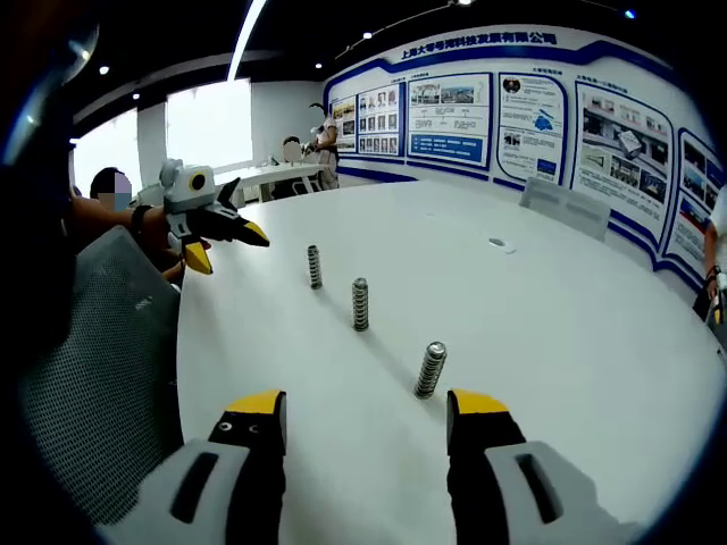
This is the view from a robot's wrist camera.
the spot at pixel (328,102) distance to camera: 12 feet.
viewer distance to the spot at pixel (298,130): 12 feet.
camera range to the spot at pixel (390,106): 8 feet.
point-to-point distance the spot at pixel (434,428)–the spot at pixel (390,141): 11 feet.
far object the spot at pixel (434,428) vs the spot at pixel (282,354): The spot at pixel (282,354).
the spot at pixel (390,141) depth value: 9 feet.
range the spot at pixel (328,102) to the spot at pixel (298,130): 3 feet.
